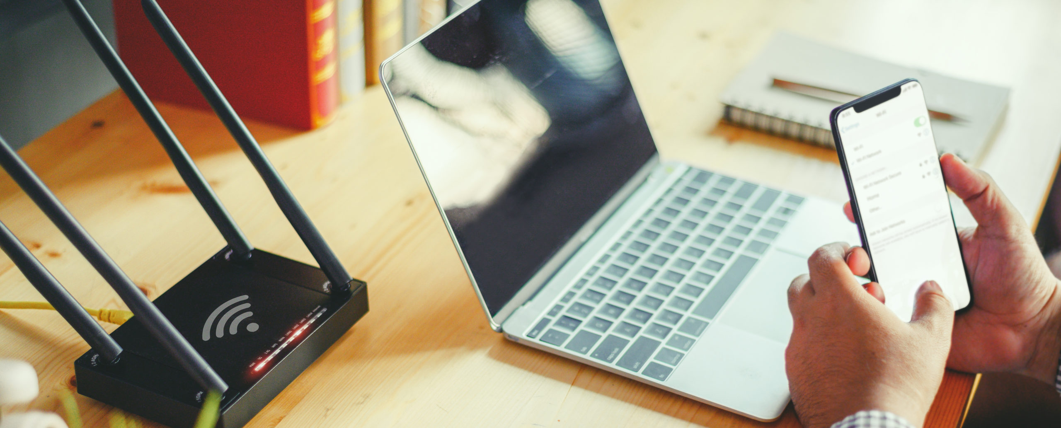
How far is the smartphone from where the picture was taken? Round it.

Looking through the camera, the smartphone is about 72 cm away.

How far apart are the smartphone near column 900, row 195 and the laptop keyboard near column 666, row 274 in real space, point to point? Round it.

As the crow flies, the smartphone near column 900, row 195 to the laptop keyboard near column 666, row 274 is 16 cm.

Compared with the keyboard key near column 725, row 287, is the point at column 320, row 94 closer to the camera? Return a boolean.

false

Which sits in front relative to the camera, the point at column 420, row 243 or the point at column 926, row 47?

Of the point at column 420, row 243 and the point at column 926, row 47, the one in front from the camera's view is the point at column 420, row 243.

